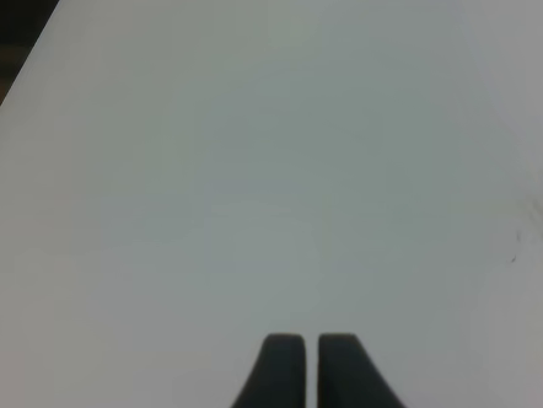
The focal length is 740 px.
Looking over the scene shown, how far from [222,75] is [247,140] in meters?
0.05

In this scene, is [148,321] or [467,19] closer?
[148,321]

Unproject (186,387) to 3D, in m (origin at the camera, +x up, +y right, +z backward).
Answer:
(-0.089, -0.041, -0.368)

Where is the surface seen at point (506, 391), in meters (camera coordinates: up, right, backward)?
(-0.089, 0.113, -0.359)

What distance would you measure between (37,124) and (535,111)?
29.8 cm

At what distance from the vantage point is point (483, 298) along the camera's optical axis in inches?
15.08

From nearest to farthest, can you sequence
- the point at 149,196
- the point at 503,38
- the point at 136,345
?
the point at 136,345 < the point at 149,196 < the point at 503,38

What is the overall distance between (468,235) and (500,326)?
52 mm

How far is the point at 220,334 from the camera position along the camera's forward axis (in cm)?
38.0

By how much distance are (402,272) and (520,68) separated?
161 millimetres

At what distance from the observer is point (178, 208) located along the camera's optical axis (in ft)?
1.38

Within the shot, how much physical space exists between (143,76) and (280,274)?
0.16 meters

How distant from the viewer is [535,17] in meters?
0.48

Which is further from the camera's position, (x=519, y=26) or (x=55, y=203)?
(x=519, y=26)

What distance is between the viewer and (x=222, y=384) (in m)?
0.37

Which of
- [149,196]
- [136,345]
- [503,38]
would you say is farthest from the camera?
[503,38]

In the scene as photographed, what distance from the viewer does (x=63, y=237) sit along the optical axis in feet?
1.36

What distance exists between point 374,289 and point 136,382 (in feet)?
0.42

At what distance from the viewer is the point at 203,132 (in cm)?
44.5

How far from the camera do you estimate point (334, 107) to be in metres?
0.45

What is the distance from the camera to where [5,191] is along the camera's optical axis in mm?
431

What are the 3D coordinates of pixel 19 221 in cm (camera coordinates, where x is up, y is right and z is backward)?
(-1.0, -13.9, -42.0)
